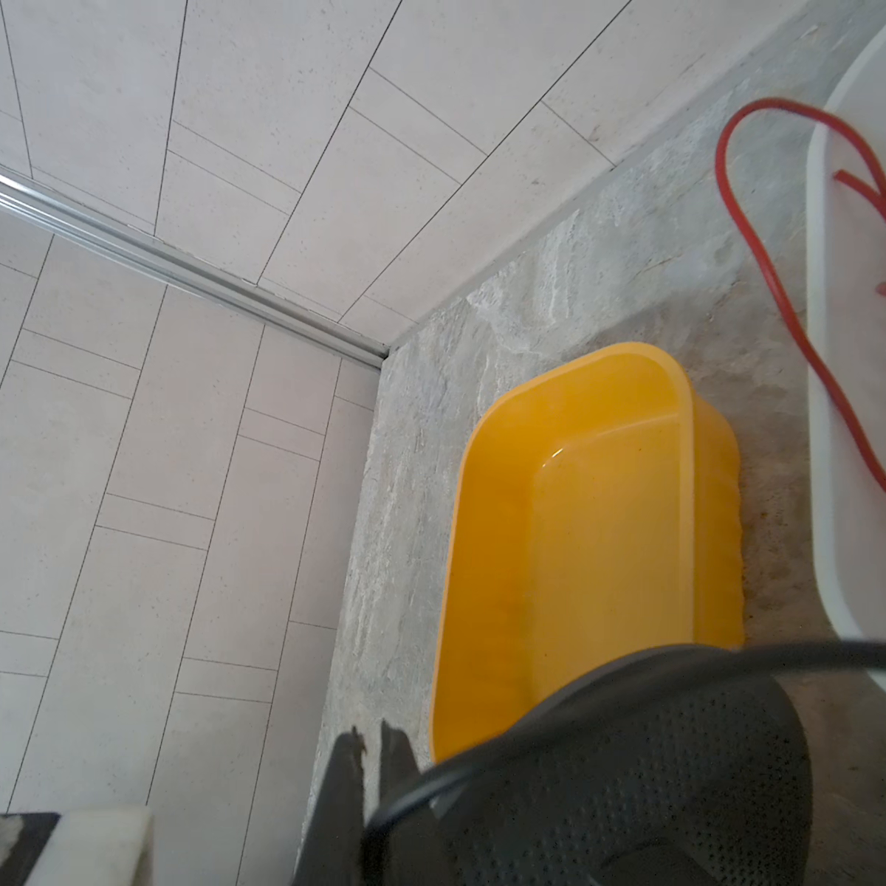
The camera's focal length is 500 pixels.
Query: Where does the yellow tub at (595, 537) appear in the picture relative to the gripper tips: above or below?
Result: above
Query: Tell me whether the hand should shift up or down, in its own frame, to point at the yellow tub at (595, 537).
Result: down
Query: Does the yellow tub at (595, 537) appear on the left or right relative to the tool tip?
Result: right
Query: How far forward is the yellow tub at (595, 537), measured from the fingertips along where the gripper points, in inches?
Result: roughly 7.8 in
